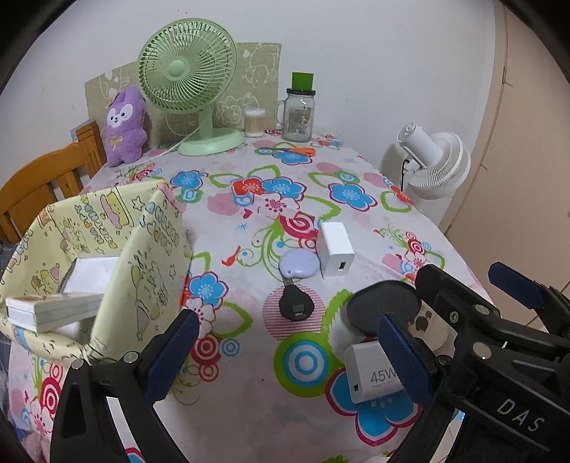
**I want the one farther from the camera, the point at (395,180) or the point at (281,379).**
The point at (395,180).

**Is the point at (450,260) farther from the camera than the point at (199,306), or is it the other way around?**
The point at (450,260).

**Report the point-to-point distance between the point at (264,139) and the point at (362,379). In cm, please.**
55.4cm.

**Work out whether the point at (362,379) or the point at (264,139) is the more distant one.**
The point at (264,139).

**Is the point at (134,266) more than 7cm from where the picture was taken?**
Yes.

